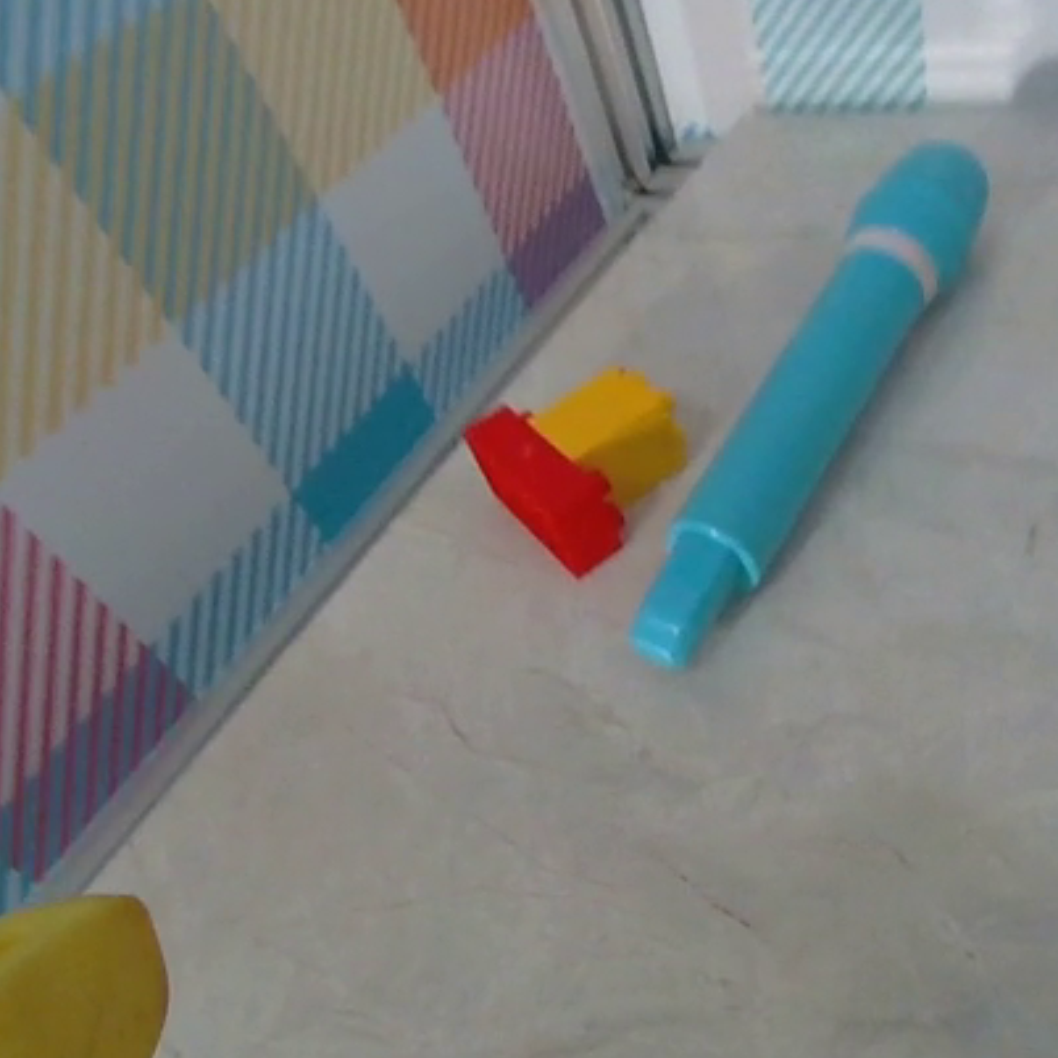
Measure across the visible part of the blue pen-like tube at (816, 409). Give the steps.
Real span ≈ 3.3 cm
Opposite edges: (765, 380), (854, 431)
Apparent span = √((854 − 765)² + (431 − 380)²) = 103 px
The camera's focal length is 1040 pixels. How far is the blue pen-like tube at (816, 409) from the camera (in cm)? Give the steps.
Depth = focal length × real span ÷ apparent span = 1040 × 3.3 ÷ 103 = 33.3 cm
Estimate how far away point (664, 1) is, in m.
0.532
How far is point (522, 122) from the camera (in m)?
0.528
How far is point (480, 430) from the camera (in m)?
0.358
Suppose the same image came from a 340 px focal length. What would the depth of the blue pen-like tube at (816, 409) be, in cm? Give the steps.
Depth = focal length × real span ÷ apparent span = 340 × 3.3 ÷ 103 = 10.9 cm
